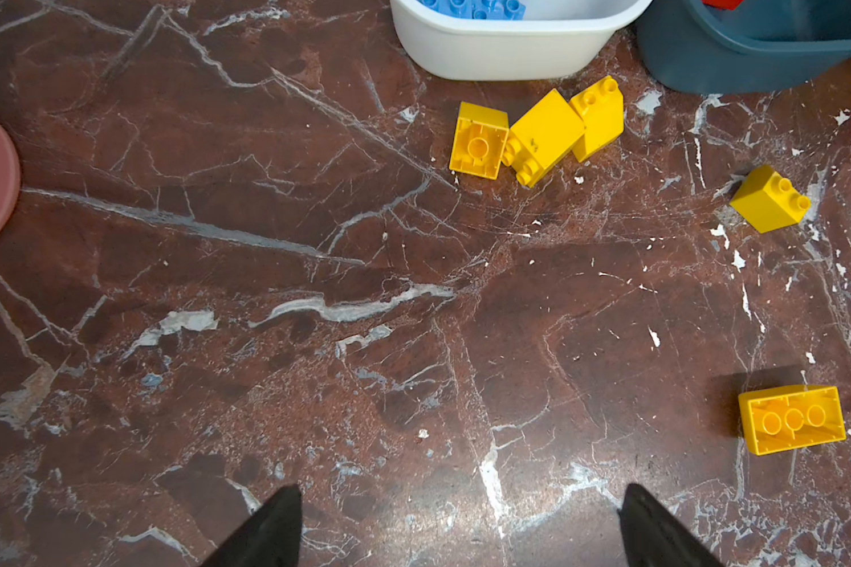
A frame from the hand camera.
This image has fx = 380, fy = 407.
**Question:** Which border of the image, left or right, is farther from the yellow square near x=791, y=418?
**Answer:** left

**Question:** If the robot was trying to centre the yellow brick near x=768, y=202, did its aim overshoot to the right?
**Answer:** no

